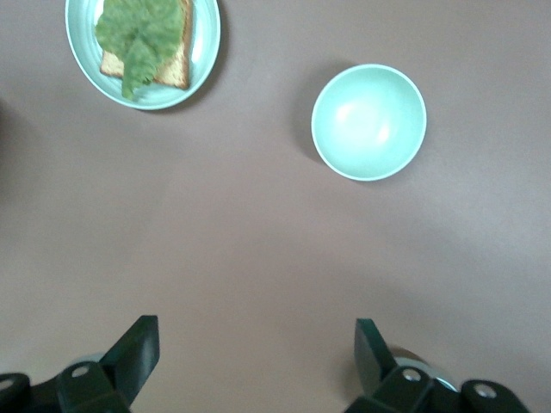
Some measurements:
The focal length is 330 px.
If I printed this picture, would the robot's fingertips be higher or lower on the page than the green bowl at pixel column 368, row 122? Lower
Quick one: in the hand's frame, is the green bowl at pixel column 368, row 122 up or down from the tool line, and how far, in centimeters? Up 15cm
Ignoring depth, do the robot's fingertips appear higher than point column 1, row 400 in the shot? Yes
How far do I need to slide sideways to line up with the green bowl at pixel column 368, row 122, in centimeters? Right 13cm
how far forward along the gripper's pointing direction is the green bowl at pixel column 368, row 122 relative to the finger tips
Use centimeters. Approximately 29cm
